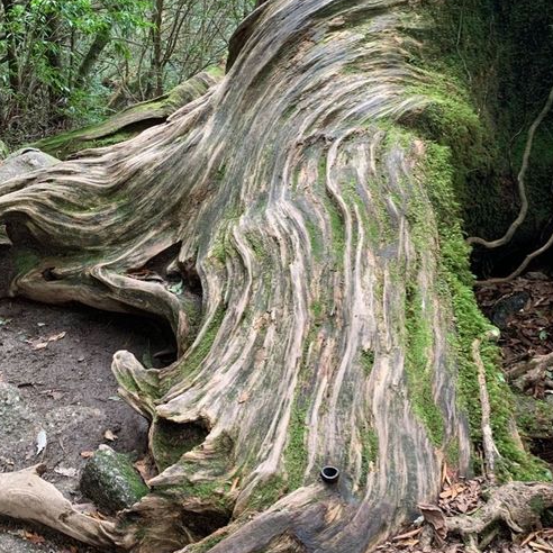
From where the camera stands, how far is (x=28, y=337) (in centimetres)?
398

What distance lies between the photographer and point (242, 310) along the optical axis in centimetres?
307

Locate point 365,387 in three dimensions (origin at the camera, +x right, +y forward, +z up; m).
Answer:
(0.36, 2.55, -0.44)

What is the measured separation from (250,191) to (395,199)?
893mm

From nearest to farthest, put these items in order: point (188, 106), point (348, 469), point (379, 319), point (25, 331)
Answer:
point (348, 469)
point (379, 319)
point (25, 331)
point (188, 106)

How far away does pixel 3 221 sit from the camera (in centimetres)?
424

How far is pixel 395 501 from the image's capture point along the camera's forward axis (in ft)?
7.24

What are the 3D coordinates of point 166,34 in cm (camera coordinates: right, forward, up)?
(-245, 1369, 542)

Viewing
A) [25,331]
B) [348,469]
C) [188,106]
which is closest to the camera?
[348,469]

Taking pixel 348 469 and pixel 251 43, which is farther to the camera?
pixel 251 43

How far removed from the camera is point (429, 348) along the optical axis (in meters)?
2.74

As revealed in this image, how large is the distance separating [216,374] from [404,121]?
204cm

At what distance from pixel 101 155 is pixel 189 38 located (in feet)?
33.3

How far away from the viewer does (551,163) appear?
482 centimetres

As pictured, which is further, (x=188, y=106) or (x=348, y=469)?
(x=188, y=106)

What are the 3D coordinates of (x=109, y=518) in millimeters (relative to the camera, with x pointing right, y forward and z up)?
(-710, 2653, -1028)

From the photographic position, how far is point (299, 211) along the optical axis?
3404mm

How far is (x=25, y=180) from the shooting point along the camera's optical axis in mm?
4437

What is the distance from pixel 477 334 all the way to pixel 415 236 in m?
0.58

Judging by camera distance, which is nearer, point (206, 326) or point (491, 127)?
point (206, 326)

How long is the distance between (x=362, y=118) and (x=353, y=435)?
2.16 meters

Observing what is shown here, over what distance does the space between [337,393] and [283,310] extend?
55 centimetres

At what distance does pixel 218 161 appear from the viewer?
406 centimetres
